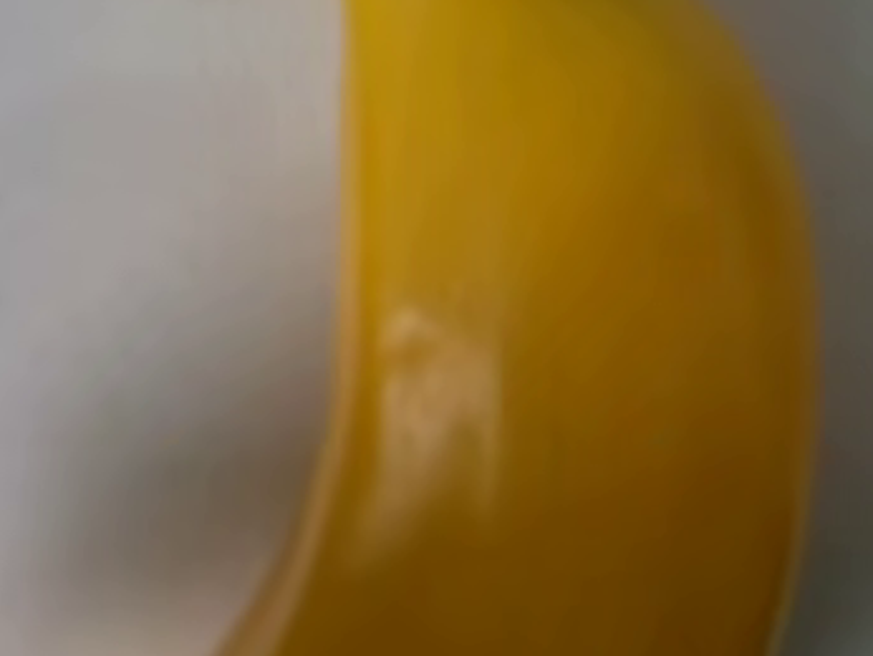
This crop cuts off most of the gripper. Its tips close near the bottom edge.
camera-to-banana at (596, 394) distance ... 11 cm
in-plane offset from the gripper's centerline to the banana at (596, 394) ... right by 1 cm, then up by 2 cm
